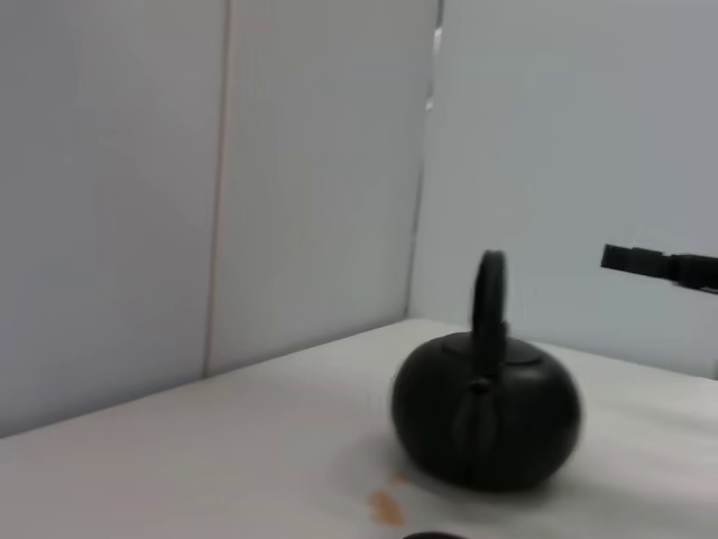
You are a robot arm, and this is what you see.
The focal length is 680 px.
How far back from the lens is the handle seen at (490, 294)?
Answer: The depth is 41.9cm.
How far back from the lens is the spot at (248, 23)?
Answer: The depth is 61.3cm.
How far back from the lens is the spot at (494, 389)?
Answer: The depth is 41.6cm.
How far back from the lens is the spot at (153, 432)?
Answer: The depth is 50.9cm.
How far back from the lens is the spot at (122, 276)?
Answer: The depth is 54.3cm.
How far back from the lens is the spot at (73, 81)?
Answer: The depth is 47.9cm.
